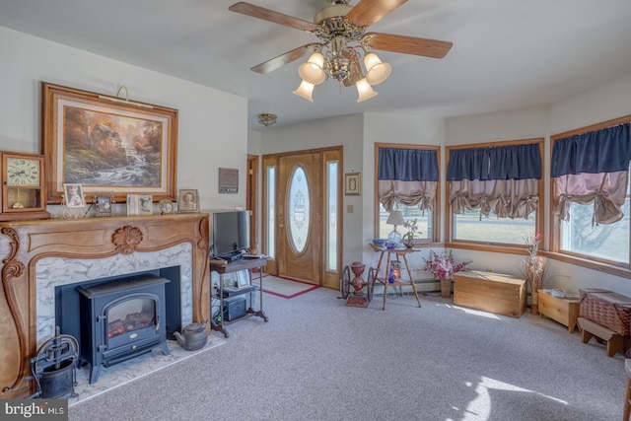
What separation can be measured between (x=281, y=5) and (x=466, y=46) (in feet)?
4.86

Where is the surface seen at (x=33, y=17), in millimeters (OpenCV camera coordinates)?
(-1890, -1293, 2105)

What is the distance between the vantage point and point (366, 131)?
4.41m

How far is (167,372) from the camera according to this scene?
8.16 feet

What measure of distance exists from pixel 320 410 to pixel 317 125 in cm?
384

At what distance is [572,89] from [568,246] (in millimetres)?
1808

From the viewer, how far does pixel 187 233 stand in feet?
9.76

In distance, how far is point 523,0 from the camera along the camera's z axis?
6.21 ft

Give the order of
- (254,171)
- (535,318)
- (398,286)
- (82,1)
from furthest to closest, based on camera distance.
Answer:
(254,171), (398,286), (535,318), (82,1)

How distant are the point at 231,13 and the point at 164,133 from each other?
1447 millimetres

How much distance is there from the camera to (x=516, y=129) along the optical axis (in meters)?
4.15

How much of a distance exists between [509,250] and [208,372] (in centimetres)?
389

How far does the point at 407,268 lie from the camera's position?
407 cm

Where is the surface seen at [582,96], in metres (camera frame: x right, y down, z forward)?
(2.94, -1.26, 3.47)

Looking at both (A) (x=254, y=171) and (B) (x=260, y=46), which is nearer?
(B) (x=260, y=46)

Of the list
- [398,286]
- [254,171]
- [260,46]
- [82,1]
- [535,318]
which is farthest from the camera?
[254,171]

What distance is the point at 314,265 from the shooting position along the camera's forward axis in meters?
5.03

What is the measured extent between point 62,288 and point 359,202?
336 cm

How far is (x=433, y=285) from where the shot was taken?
4598 millimetres

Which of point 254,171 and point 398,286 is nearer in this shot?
point 398,286

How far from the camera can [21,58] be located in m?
2.30

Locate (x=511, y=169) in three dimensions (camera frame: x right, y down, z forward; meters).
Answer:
(2.58, -0.55, 4.16)

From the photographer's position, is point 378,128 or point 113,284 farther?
point 378,128
